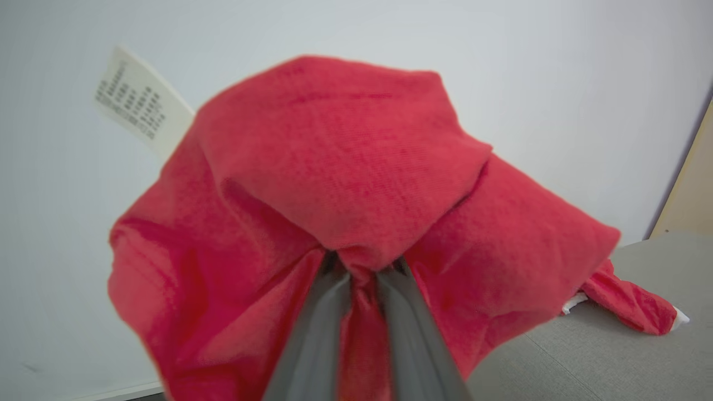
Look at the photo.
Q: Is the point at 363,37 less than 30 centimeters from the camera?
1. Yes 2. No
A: 2
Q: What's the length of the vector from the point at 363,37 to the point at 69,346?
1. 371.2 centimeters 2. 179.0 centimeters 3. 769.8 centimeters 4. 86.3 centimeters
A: 4
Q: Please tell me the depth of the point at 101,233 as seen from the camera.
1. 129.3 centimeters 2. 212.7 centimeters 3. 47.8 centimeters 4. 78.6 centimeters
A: 3
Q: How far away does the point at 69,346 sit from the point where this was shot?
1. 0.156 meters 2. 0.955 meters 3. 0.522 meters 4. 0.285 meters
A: 3
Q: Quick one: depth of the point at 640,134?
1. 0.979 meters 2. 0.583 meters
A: 1
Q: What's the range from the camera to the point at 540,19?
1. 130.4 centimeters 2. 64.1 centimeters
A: 2
